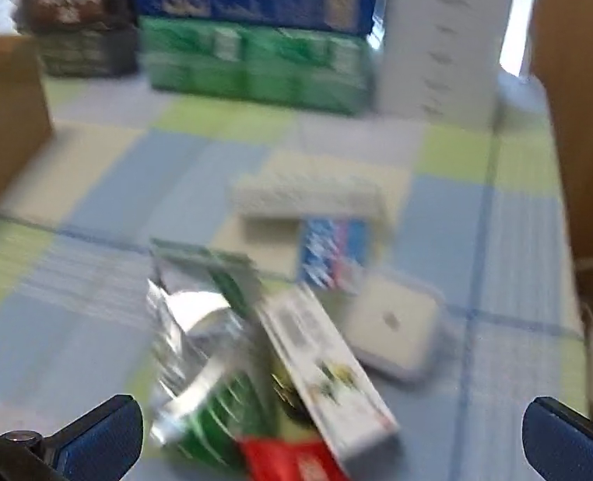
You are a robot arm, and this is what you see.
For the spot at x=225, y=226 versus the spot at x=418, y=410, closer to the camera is the spot at x=418, y=410.
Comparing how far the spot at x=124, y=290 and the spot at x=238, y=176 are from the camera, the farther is the spot at x=238, y=176.
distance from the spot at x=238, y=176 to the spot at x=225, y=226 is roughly 74 mm
